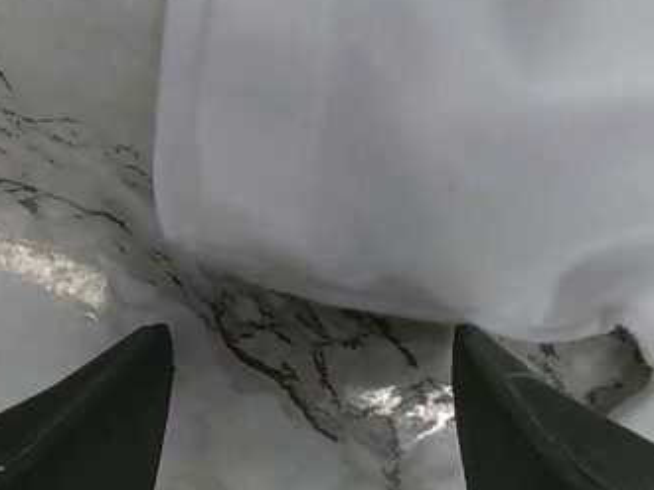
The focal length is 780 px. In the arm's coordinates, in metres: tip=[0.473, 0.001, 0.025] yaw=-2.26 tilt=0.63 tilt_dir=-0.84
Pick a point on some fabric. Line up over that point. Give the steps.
Fabric: pixel (550, 52)
Going straight down, the gripper lands at: (308, 334)
Gap right in the image ~ 0.046 m
Gap up in the image ~ 0.055 m
Image right, in the arm's axes = (cos(yaw), sin(yaw)) = (cos(-2.26), sin(-2.26)) = (-0.636, -0.772)
Image up, in the arm's axes = (-sin(yaw), cos(yaw)) = (0.772, -0.636)
Move = gap right * image right + gap up * image up = 0.046 * (-0.636, -0.772) + 0.055 * (0.772, -0.636) = (0.013, -0.070) m
Target = tip + move = (0.473, 0.001) + (0.013, -0.070) = (0.486, -0.069) m
Distance to move = sqrt(0.013**2 + (-0.070)**2) = 0.071 m
Lined up already (within 0.02 m)? 0.071 >= 0.02, so no
